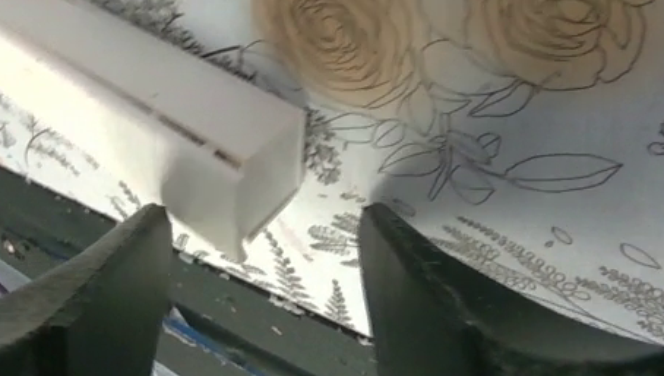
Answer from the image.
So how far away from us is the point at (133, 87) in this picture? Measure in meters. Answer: 0.141 m.
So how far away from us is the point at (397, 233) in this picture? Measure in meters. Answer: 0.121 m.
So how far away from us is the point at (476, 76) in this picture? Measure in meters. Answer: 0.112 m.
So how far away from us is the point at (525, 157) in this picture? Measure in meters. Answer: 0.118 m.
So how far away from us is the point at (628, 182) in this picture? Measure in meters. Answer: 0.110 m.
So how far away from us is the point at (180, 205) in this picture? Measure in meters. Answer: 0.145 m.
